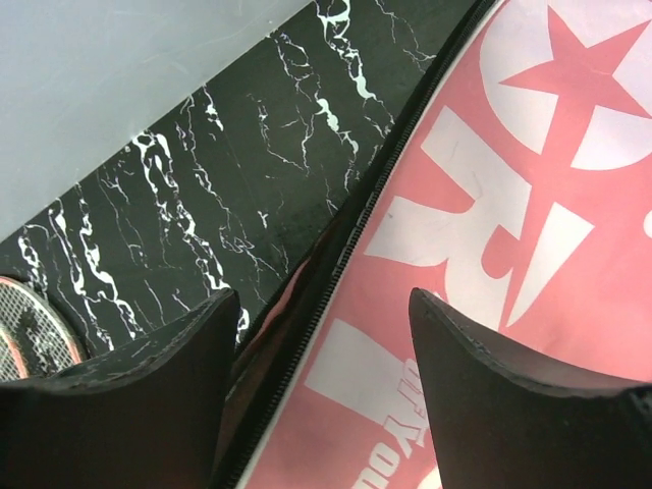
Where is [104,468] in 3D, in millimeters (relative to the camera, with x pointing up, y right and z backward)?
(-36, -37, -64)

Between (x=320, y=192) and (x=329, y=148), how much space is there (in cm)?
3.6

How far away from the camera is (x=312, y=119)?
1.047 feet

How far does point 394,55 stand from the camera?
0.946 ft

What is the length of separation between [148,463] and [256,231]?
0.939ft

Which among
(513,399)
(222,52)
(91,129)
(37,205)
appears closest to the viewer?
(513,399)

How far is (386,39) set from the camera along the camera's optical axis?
28.9cm

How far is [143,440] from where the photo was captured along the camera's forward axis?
2.85 inches

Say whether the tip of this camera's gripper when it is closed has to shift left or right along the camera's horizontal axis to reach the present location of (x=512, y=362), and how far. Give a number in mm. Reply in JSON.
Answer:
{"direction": "right", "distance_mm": 39}

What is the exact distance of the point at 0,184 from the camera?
0.37m

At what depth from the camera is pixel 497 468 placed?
2.97 inches

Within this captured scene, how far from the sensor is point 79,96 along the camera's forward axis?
296mm

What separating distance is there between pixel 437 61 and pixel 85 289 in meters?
0.43

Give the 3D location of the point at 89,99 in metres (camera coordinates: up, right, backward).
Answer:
(0.116, -0.186, -0.305)

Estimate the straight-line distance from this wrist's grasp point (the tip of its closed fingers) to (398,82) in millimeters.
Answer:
206

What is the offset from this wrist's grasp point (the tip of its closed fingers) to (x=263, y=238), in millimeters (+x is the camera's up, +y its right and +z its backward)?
(28, -57, -203)

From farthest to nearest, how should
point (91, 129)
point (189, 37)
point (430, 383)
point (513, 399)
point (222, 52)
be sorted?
point (91, 129) → point (222, 52) → point (189, 37) → point (430, 383) → point (513, 399)

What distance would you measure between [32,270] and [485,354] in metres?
0.56

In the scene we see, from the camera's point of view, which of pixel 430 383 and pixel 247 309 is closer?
pixel 430 383

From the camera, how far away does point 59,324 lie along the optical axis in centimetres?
46.3

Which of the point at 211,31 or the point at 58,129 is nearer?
the point at 211,31

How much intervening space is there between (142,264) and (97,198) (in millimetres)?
90

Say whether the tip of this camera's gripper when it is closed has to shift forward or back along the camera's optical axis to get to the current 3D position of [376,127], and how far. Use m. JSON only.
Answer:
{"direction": "forward", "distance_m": 0.152}

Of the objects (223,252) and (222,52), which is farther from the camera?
(223,252)

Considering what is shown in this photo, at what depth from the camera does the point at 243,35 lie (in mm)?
312

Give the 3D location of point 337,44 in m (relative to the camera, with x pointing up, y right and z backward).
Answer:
(0.156, 0.006, -0.303)

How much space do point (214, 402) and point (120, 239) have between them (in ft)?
1.18
